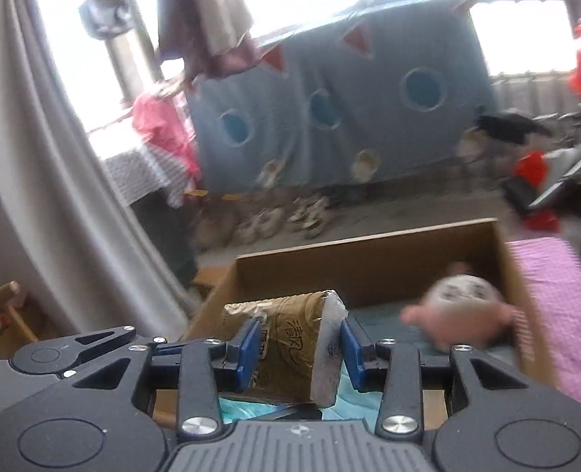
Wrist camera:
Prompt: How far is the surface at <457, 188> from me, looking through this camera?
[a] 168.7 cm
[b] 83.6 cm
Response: a

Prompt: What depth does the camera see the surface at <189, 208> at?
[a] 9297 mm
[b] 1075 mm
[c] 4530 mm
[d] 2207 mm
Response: d

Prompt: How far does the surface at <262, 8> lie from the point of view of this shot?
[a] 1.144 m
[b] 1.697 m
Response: b

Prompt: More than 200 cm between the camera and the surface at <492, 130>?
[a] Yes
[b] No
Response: b

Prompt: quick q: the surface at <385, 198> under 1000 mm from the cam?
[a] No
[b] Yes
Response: a

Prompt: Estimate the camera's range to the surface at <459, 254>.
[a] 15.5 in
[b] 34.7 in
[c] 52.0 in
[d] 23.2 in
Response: a

